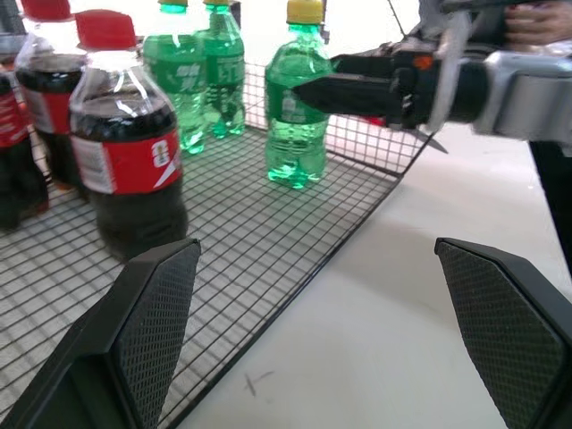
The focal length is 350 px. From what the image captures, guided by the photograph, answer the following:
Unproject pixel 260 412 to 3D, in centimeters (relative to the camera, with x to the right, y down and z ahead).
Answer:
(-1.2, 10.2, 18.1)

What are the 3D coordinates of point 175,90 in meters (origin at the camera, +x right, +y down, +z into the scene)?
(-0.107, -0.123, 0.346)

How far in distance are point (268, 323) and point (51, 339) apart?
0.128 m

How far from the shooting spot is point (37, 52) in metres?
0.245

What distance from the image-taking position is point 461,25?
22.9 centimetres

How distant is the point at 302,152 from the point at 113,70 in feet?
0.580

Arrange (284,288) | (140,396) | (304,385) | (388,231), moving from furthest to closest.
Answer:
(388,231) → (284,288) → (304,385) → (140,396)

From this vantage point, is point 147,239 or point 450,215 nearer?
point 147,239

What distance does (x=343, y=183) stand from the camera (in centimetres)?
37.6

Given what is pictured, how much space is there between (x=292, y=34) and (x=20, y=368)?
0.296 meters

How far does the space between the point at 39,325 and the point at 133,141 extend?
0.125 metres

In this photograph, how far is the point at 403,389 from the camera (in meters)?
0.196

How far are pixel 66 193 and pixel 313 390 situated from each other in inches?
10.61

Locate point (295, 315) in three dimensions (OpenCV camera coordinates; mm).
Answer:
(7, 65, 233)

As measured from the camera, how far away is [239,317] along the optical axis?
227mm

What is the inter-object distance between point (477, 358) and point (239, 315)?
0.166 meters

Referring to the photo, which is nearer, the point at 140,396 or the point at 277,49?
the point at 140,396

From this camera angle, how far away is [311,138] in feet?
1.058

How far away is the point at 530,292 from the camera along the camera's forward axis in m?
0.067

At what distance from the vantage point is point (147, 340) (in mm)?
68

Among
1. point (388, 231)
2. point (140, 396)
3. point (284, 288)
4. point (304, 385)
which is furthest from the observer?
point (388, 231)

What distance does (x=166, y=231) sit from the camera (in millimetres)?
243
